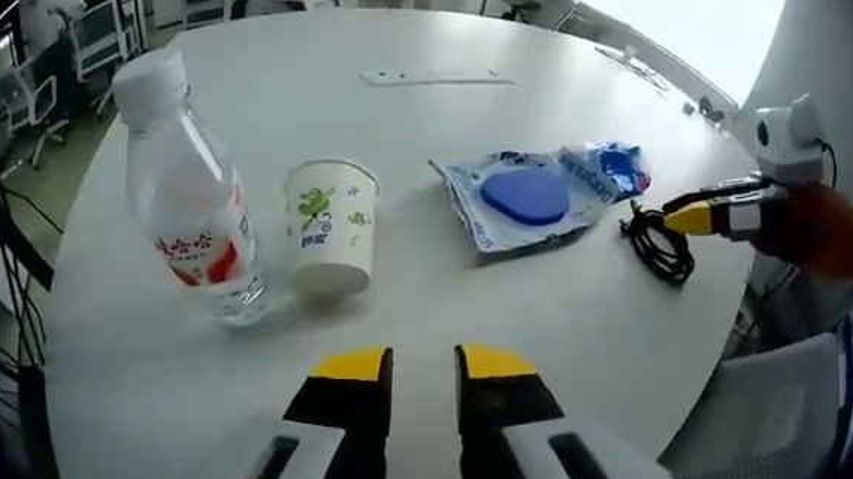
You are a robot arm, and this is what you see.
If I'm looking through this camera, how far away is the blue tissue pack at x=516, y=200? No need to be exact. Approximately 0.30 meters.
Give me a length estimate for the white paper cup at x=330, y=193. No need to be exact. Approximately 0.09 meters.
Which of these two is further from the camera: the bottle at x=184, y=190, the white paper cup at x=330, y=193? The white paper cup.
